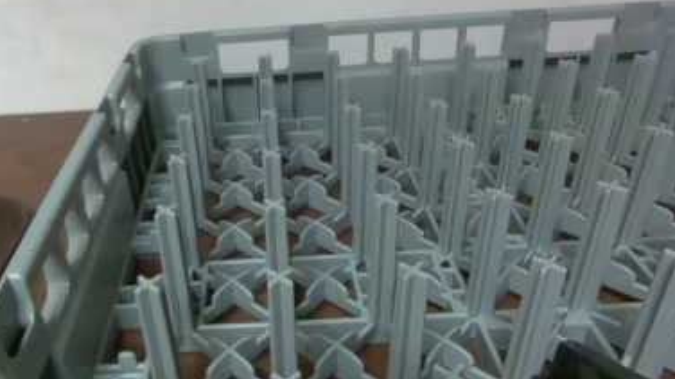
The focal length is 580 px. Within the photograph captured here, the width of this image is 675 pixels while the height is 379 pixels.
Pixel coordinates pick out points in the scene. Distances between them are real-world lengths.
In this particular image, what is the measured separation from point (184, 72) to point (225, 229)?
18.3 centimetres

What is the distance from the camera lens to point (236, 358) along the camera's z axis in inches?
11.30

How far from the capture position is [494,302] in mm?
323

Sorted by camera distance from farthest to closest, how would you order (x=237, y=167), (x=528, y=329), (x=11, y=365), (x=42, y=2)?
(x=42, y=2) > (x=237, y=167) > (x=528, y=329) > (x=11, y=365)

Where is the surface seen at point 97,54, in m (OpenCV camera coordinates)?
(-0.242, -0.137, 0.560)

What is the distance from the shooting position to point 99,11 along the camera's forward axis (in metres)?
0.539

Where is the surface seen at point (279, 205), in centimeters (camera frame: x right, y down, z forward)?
(-4.1, 1.1, 39.7)

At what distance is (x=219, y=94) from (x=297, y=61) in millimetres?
74

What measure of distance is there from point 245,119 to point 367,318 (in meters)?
0.267

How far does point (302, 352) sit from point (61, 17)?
42.4 cm

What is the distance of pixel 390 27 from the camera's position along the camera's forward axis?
51.0cm

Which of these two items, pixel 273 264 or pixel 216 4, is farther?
pixel 216 4

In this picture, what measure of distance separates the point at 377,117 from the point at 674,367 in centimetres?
29.3

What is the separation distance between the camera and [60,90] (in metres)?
0.575

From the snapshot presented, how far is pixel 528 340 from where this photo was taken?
0.267 metres

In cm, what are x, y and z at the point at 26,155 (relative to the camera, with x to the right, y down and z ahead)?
(-29.0, -3.2, 50.6)

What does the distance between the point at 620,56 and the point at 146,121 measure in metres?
0.416

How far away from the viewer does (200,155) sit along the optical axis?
425 millimetres

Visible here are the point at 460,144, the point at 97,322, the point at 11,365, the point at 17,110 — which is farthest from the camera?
the point at 17,110

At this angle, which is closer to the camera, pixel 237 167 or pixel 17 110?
pixel 237 167

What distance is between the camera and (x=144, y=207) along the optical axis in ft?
1.354

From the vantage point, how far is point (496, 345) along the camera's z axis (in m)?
0.328

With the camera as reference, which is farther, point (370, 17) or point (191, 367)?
point (370, 17)
